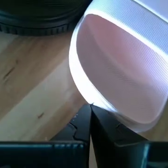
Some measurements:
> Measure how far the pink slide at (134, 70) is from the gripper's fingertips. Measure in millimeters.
47 mm
